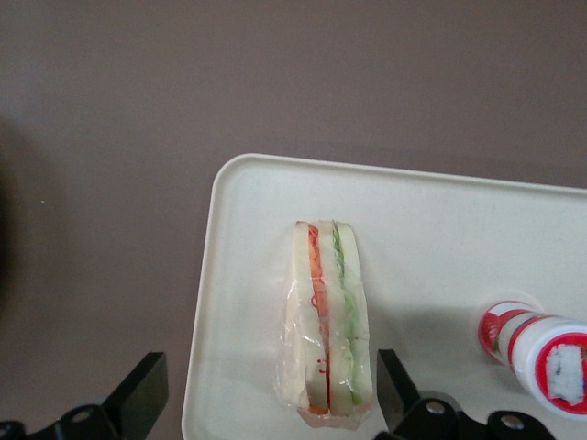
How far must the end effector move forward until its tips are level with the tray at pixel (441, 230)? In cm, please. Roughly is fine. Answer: 13
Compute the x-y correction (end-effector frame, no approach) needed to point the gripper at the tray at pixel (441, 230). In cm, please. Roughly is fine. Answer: right: 13, then up: 3
